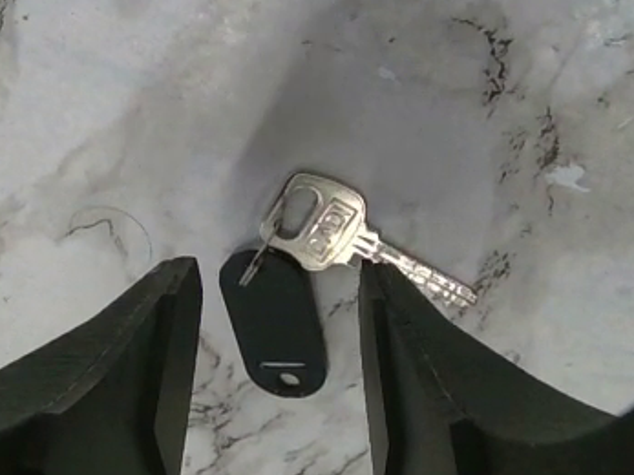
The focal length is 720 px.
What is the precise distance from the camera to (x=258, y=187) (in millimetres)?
164

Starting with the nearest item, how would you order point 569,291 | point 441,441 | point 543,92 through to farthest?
1. point 441,441
2. point 543,92
3. point 569,291

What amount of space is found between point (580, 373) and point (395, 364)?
8.3 cm

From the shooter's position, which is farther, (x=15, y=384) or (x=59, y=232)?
(x=59, y=232)

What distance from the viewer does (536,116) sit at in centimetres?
14.4

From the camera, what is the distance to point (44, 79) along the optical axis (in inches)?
6.24

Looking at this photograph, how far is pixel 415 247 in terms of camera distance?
0.166 meters

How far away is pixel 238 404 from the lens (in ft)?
0.670

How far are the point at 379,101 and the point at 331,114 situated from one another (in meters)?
0.011

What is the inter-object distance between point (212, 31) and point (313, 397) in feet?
0.336

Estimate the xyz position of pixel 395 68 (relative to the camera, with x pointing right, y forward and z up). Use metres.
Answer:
(0.016, 0.144, 0.034)

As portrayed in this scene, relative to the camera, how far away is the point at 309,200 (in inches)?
6.45

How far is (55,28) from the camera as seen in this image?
151 mm

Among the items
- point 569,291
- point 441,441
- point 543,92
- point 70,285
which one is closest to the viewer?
point 441,441

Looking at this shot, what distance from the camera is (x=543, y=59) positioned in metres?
0.138

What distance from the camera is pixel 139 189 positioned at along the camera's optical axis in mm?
170

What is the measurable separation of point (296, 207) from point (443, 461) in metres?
0.097

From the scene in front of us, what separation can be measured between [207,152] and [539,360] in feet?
0.312

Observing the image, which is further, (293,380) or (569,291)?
(293,380)

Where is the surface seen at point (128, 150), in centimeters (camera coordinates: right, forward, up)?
(-4.4, 16.5, 2.0)

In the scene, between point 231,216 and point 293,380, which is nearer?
point 231,216

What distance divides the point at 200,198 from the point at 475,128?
0.065 metres

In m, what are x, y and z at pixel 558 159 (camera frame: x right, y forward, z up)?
(0.050, 0.149, 0.016)
